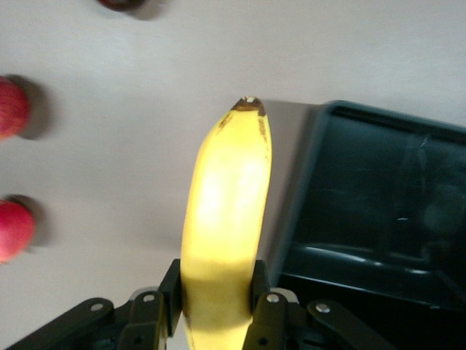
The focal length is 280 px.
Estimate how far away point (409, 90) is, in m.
0.30
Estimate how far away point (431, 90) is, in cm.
29.9
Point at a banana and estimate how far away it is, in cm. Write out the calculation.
Position in the image: (225, 212)
Endpoints: (185, 218), (261, 228)
Span in pixels = sqrt((261 - 185)^2 + (228 - 218)^2) = 77 px
Real span: about 3.5 cm
Distance = focal length * real span / span in pixels = 280 * 3.5 / 77 = 12.7 cm
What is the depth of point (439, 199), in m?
0.33
